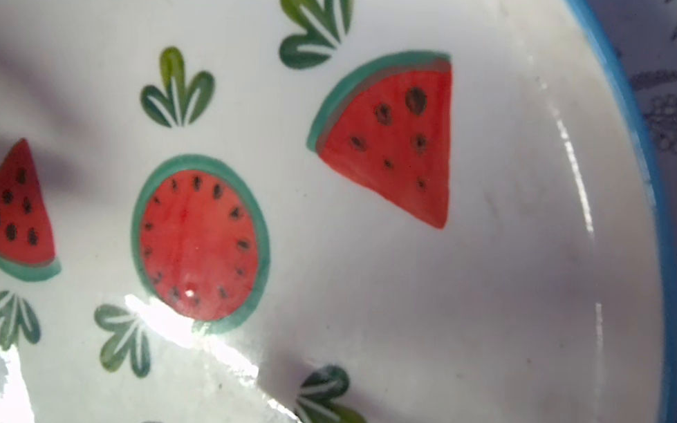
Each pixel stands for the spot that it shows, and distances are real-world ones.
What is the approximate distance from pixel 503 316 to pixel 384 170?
3.7 cm

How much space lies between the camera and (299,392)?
11.2 centimetres

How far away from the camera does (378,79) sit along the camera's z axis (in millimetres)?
95

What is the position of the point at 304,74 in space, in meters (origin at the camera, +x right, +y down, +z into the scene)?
(-0.007, -0.029, 0.103)

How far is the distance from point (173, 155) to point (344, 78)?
50 millimetres

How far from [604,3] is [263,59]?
7.3cm

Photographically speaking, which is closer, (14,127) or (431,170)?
(431,170)

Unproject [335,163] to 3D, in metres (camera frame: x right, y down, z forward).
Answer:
(0.000, -0.010, 0.103)

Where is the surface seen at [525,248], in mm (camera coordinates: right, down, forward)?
(36, 6, 85)

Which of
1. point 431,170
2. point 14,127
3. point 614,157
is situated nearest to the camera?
point 614,157

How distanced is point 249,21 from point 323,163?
0.035 m

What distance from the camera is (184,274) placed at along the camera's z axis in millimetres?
124

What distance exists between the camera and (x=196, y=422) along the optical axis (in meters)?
0.126

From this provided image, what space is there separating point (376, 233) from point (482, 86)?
36mm

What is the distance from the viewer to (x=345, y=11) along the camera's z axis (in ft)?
0.314

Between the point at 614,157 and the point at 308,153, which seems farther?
the point at 308,153

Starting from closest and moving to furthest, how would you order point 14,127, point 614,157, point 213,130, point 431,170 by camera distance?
1. point 614,157
2. point 431,170
3. point 213,130
4. point 14,127

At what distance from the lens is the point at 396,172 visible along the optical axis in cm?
9.6

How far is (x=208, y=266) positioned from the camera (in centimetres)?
12.1

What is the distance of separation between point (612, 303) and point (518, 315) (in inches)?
0.66

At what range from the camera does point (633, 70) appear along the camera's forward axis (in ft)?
0.274

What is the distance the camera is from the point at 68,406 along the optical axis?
0.470 ft

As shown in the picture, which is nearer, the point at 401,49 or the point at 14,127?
the point at 401,49
